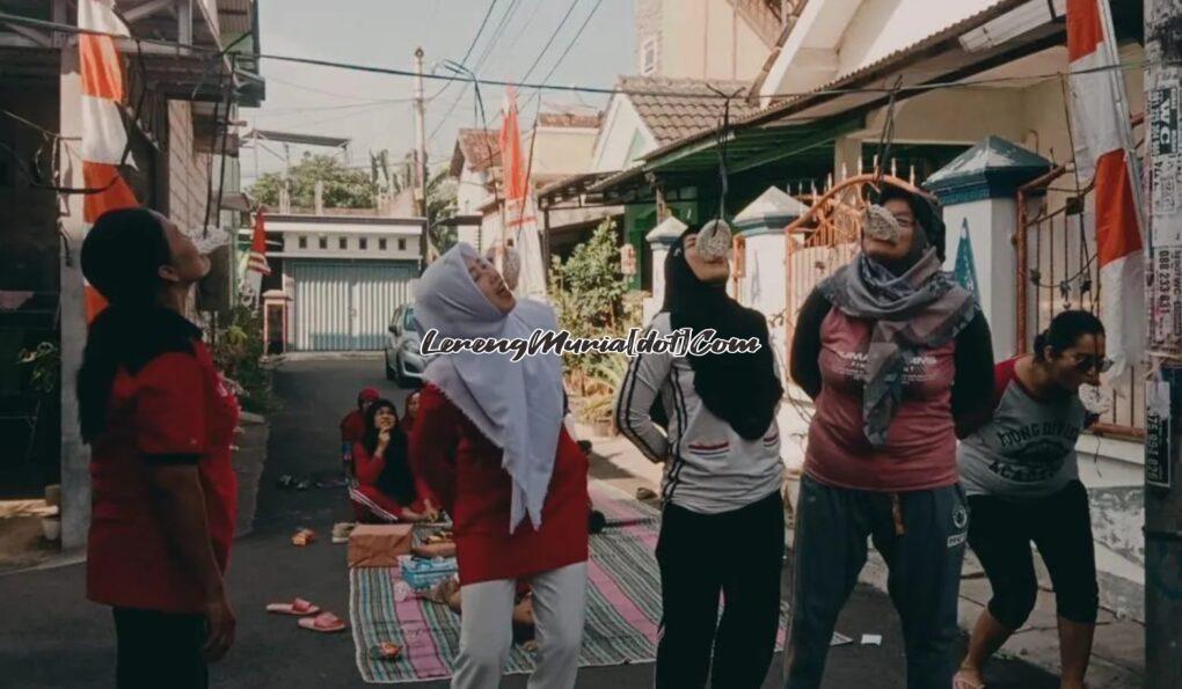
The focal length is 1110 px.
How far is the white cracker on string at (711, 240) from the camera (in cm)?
369.9
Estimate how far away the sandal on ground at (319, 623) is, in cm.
568.4
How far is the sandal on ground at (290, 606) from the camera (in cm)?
598.8
